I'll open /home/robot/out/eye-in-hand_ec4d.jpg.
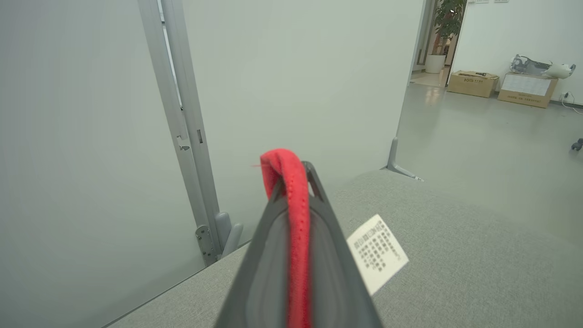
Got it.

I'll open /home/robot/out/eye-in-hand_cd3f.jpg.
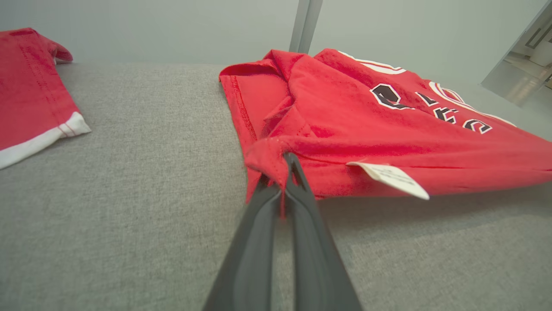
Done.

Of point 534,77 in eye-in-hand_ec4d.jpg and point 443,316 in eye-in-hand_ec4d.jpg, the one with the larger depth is point 534,77 in eye-in-hand_ec4d.jpg.
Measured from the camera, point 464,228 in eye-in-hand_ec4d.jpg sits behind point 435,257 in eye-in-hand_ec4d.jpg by 0.054 meters.
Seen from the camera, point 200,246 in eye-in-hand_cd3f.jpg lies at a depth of 0.121 meters.
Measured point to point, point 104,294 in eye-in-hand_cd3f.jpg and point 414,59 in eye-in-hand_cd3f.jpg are 0.965 meters apart.
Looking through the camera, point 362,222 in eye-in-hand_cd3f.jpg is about 0.153 meters away.
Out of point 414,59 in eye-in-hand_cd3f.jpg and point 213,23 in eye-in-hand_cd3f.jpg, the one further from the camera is point 414,59 in eye-in-hand_cd3f.jpg.
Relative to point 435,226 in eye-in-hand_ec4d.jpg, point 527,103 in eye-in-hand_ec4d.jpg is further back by 2.017 meters.
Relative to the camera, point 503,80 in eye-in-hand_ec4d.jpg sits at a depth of 2.508 meters.
